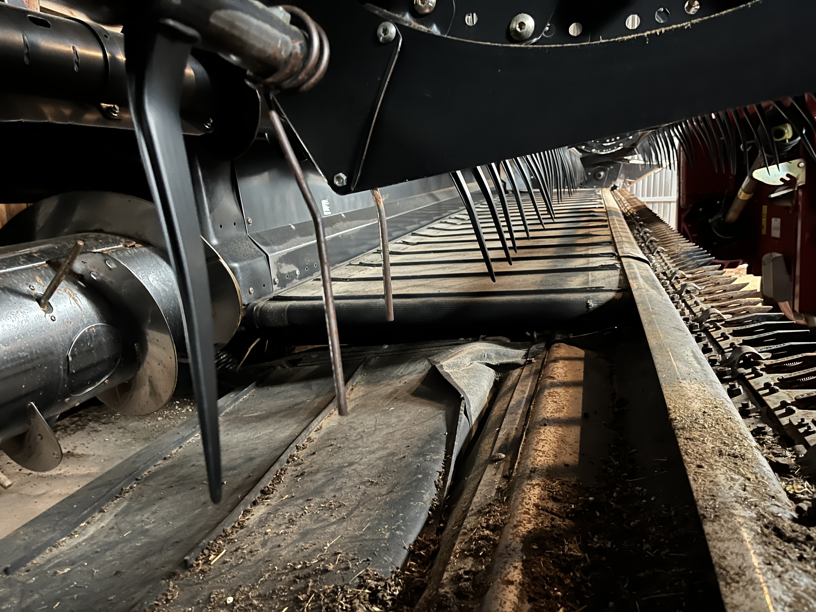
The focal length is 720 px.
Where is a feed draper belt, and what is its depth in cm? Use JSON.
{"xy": [462, 277], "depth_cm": 185.3}
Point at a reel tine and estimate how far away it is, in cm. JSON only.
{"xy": [473, 219], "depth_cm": 120.4}
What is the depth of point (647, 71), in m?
0.76
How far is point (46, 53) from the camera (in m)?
0.98
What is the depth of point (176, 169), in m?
0.68
